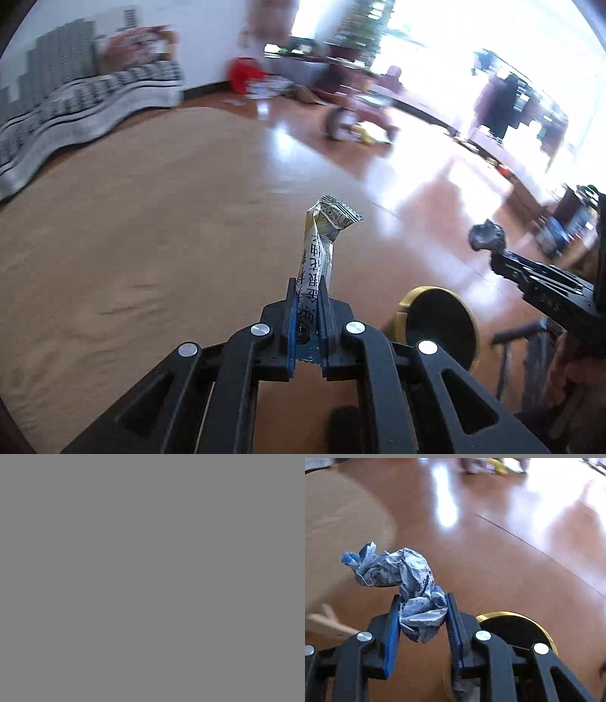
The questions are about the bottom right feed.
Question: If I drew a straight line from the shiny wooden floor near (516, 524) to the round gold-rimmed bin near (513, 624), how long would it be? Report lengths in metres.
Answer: 0.711 metres

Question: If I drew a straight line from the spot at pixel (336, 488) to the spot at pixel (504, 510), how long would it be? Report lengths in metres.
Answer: 0.922 metres

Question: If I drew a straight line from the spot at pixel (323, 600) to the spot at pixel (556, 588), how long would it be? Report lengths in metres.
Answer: 0.842 metres

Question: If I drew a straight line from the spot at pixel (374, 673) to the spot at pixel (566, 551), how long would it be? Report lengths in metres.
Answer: 1.059 metres

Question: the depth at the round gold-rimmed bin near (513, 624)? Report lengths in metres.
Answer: 0.430 metres

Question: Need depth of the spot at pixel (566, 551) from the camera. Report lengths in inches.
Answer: 35.4 inches

